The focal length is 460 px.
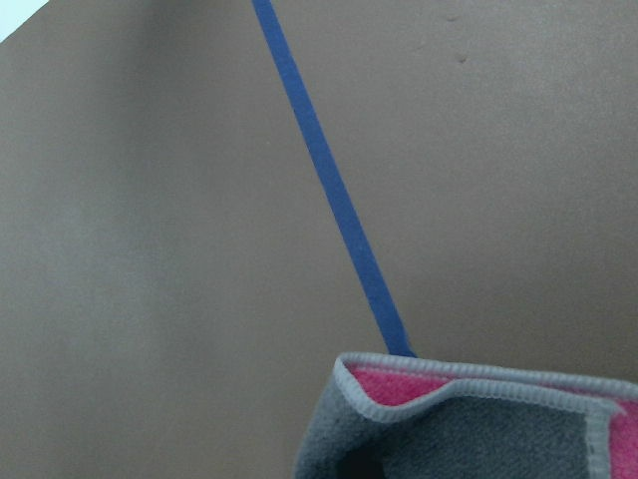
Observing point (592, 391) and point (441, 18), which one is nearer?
point (592, 391)

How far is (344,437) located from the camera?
16.5 centimetres

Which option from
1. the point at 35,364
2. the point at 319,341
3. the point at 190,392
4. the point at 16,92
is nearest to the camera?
the point at 319,341

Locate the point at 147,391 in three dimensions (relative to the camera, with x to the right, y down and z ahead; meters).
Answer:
(-0.089, 0.079, 0.237)

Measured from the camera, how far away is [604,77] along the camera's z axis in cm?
17.7

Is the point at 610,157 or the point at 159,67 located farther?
the point at 159,67

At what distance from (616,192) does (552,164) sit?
0.080 ft

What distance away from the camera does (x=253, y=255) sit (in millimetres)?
226

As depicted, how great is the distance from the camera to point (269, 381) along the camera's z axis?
21.1cm

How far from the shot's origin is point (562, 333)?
16.7cm

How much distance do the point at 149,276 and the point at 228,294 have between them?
53mm

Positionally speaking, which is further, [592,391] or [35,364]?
[35,364]

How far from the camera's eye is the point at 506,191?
18.4 centimetres

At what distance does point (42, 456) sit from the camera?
259mm

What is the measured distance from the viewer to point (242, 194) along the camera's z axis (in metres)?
0.235

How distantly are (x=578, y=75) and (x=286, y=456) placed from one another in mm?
199

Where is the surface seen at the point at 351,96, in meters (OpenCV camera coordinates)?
(0.015, -0.068, 0.220)

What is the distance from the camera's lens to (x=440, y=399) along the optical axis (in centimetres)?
16.3

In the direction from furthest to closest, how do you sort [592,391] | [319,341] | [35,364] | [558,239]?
[35,364], [319,341], [558,239], [592,391]

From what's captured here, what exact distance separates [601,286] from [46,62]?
14.20 inches

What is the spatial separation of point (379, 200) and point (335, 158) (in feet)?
0.101

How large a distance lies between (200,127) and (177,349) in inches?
4.72

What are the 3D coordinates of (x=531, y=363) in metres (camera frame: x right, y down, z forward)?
(0.078, 0.046, 0.169)
